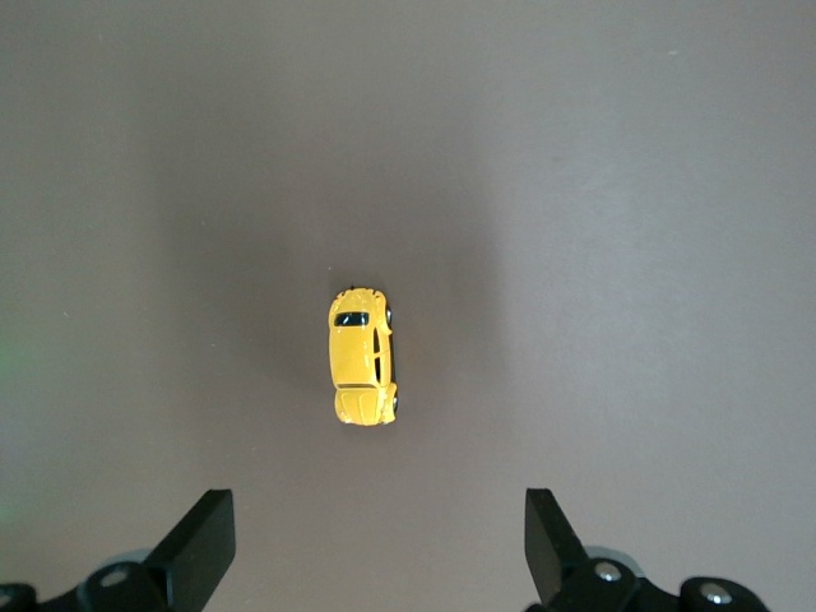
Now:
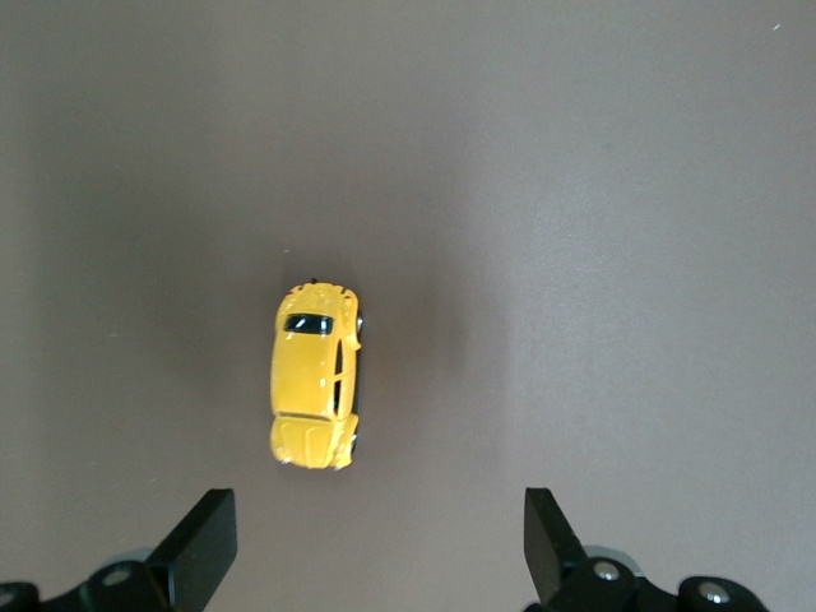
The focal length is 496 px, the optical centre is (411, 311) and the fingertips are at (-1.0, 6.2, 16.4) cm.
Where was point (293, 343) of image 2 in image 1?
[343, 335]
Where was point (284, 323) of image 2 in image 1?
[335, 320]
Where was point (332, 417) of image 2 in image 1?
[376, 384]
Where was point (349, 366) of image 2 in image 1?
[384, 347]
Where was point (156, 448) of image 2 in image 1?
[253, 424]
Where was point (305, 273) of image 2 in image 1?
[346, 281]
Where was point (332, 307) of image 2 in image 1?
[367, 305]
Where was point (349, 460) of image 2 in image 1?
[393, 417]
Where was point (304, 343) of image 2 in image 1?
[350, 334]
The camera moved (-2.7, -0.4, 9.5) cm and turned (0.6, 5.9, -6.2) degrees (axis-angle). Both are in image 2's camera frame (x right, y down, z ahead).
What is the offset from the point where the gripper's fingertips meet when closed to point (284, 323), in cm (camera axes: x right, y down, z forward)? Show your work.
Same point in image 1: (335, 320)
Lens distortion: small
With the camera's turn undone = (335, 320) rotated by (-0.6, -5.9, 6.2) degrees = (281, 314)
Parallax in y = 314 − 323 = -9 px, too small to triangulate
Depth by eye ≈ 26.0 cm
Right of the camera = (x − centre x) × depth ÷ focal length = (284 − 411) × 26.0 ÷ 496 = -6.7 cm
Down from the camera = (y − centre y) × depth ÷ focal length = (323 − 311) × 26.0 ÷ 496 = 0.6 cm
Offset = (right, down, depth) − fingertips = (-6.7, 0.6, 26.0) − (-1.0, 6.2, 16.4) = (-5.7, -5.6, 9.6) cm
Between the fingers? no
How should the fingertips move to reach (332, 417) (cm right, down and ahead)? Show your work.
Same point in image 1: (376, 384)
Lens distortion: small
With the camera's turn undone = (376, 384) rotated by (-0.6, -5.9, 6.2) degrees = (316, 383)
Parallax in y = 383 − 417 = -34 px
Pixels from centre = 383 − 311 = 72 px
Depth = (focal length × move down − pixels from centre × move ahead) ÷ parallax = (496 × (-0.4) − 72 × 9.5) ÷ (-34) = (-198.4 − 684) ÷ (-34) = -882.4 ÷ (-34) = 26.0 cm
Right of the camera = (x − centre x) × depth ÷ focal length = (332 − 411) × 26.0 ÷ 496 = -4.1 cm
Down from the camera = (y − centre y) × depth ÷ focal length = (417 − 311) × 26.0 ÷ 496 = 5.6 cm
Offset = (right, down, depth) − fingertips = (-4.1, 5.6, 26.0) − (-1.0, 6.2, 16.4) = (-3.1, -0.6, 9.6) cm
Between the fingers? no
